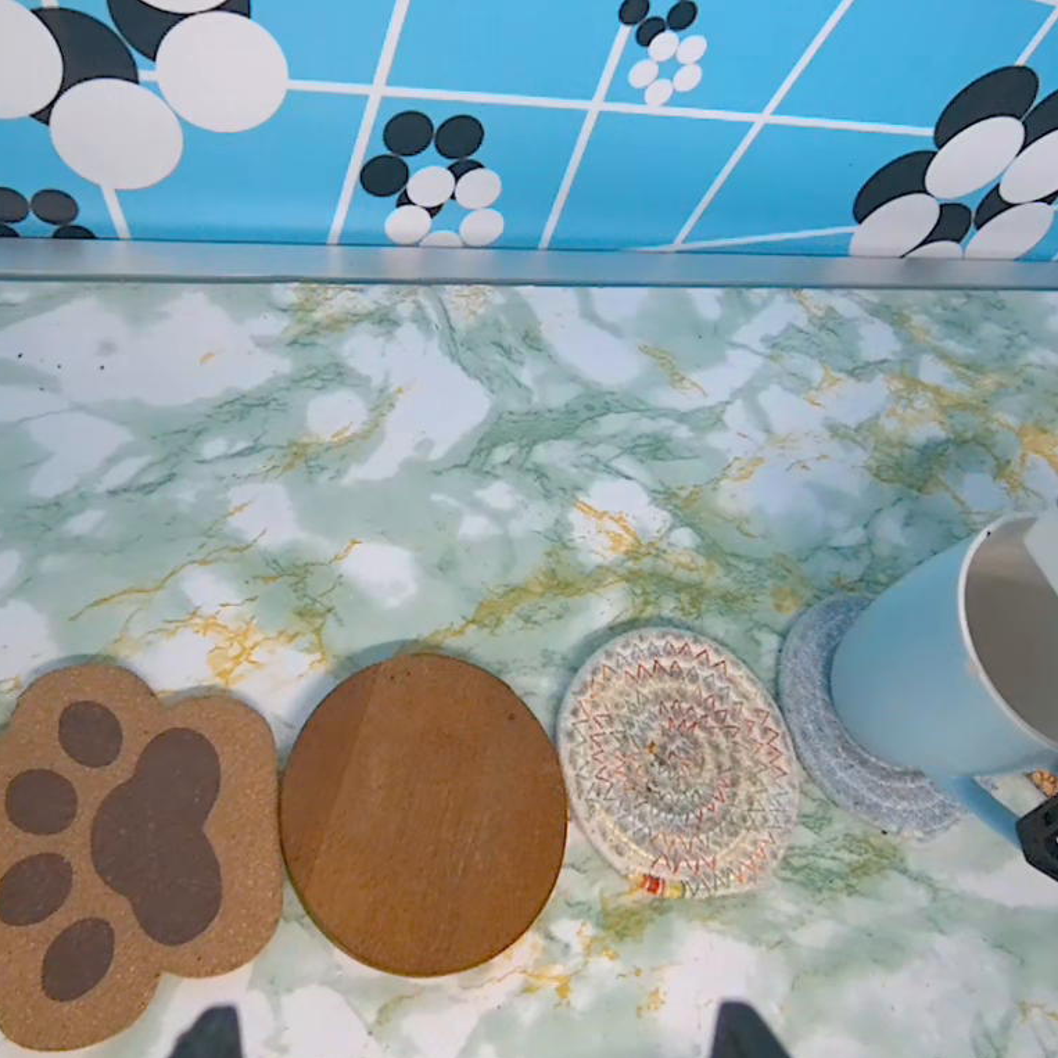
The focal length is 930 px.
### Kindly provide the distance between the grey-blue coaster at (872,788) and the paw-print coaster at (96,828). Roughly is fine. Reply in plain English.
Approximately 313 mm.

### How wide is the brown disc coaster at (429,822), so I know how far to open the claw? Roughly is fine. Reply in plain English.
That'd be about 108 mm.

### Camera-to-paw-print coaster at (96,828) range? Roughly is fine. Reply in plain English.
The depth is 325 mm.

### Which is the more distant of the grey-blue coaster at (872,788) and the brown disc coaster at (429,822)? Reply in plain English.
The grey-blue coaster.

